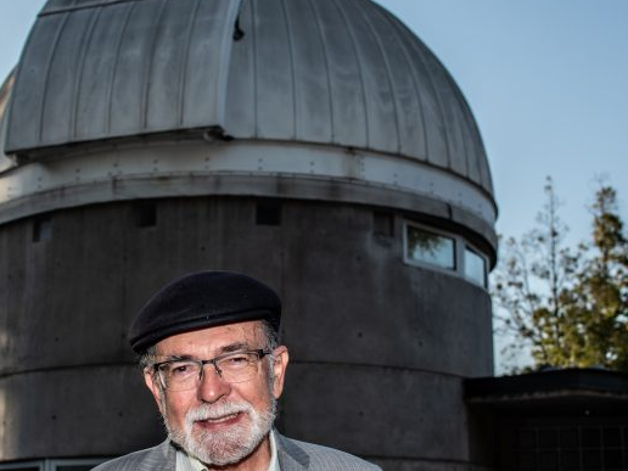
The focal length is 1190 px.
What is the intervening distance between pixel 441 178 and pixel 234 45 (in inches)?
98.5

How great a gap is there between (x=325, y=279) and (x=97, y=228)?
2.21 metres

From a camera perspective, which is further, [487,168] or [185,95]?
[487,168]

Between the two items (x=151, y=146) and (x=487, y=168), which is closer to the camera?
(x=151, y=146)

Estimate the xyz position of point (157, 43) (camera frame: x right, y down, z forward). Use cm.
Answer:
(-147, -180, 1125)

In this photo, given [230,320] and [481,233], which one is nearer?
[230,320]

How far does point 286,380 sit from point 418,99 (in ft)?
10.8

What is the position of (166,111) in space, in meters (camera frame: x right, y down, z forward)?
(-1.34, -1.13, 10.85)

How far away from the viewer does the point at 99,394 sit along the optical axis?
428 inches

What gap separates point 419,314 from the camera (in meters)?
11.8

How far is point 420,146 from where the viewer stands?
12.0m

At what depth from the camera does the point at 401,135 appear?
11839 mm

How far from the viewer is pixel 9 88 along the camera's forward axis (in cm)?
1327

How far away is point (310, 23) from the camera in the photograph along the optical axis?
1208 cm

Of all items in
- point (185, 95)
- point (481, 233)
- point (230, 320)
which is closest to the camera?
point (230, 320)

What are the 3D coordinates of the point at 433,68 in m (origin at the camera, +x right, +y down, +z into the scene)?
(1.31, -1.82, 13.16)

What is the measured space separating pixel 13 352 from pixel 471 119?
5638 mm

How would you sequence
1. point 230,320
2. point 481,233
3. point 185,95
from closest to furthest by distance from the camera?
point 230,320 → point 185,95 → point 481,233

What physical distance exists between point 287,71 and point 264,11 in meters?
0.82

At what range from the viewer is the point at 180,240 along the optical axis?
11057 millimetres

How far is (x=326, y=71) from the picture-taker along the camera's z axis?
11.7m

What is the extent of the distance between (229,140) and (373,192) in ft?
4.92

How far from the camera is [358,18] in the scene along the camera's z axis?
41.4 ft
